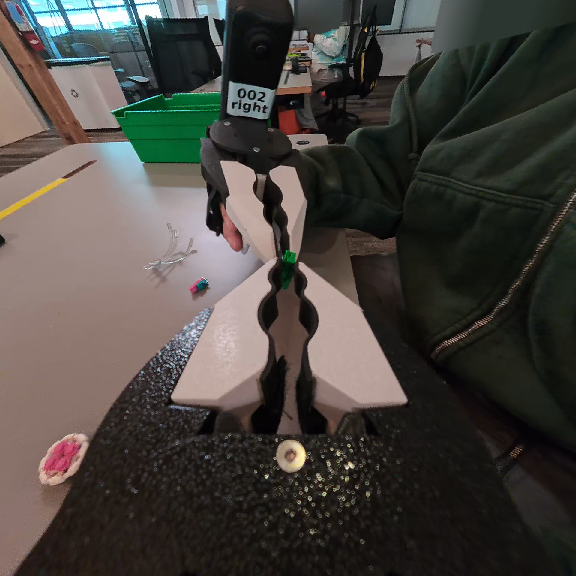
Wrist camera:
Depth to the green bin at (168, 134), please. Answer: about 52.0 centimetres
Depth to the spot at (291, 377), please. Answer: about 20.0 centimetres
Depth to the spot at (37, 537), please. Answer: about 14.0 centimetres
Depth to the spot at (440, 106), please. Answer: about 28.0 centimetres
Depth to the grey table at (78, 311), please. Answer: about 26.1 centimetres
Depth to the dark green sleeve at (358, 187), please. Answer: about 33.3 centimetres
